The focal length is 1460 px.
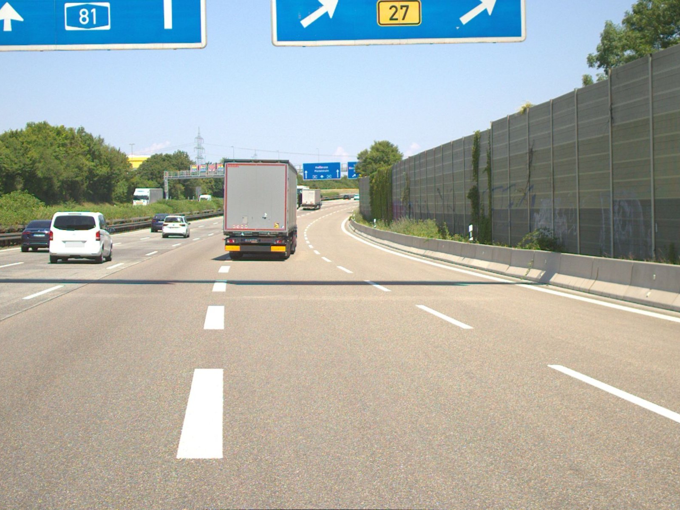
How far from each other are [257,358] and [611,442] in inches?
267

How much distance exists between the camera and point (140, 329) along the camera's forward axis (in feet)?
68.3

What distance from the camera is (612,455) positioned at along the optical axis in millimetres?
9910

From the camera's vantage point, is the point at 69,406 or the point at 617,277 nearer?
the point at 69,406

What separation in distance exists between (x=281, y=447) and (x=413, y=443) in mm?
979

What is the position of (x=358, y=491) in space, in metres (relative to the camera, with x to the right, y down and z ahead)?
(0.11, 1.37, 8.50)

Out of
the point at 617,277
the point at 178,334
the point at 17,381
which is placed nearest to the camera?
the point at 17,381

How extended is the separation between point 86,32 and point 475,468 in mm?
26268

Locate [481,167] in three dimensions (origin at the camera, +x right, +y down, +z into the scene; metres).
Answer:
(6.45, -3.97, 66.62)

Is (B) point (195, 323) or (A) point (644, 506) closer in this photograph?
(A) point (644, 506)

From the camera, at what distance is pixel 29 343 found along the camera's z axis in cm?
1814

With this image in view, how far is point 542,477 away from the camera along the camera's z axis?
354 inches

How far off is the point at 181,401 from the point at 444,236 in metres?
52.6

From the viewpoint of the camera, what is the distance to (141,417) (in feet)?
37.8

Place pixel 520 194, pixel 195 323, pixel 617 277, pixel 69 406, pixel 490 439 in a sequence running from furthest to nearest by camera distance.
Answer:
pixel 520 194 > pixel 617 277 > pixel 195 323 > pixel 69 406 > pixel 490 439

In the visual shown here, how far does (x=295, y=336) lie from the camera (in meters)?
19.7

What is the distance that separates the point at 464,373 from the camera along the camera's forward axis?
15.2 m

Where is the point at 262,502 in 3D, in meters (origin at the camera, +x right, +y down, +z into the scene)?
(-0.43, 1.37, 8.14)

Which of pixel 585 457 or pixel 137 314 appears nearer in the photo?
pixel 585 457

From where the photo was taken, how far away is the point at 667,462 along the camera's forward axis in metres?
9.59

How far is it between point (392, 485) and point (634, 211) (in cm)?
3150

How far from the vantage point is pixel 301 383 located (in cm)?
1406

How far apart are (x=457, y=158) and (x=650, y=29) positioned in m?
11.6
